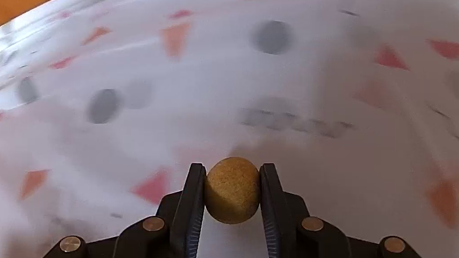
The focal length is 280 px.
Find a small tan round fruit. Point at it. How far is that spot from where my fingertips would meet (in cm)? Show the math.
Where the fingertips would meet: at (233, 173), depth ≈ 12.9 cm
Small tan round fruit: at (233, 178), depth ≈ 10.7 cm
Forward = object depth - fingertip depth = 10.7 - 12.9 = -2.2 cm
Right of the fingertips ≈ 0.0 cm
Down from the fingertips ≈ -0.4 cm
Distance = √(forward² + right² + down²) = √((-2.2)² + 0.0² + (-0.4)²) = 2.2 cm
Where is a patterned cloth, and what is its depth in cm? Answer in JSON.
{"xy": [405, 85], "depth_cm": 16.1}
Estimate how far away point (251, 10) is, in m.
0.200
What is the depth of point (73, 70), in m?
0.211
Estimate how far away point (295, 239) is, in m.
0.072
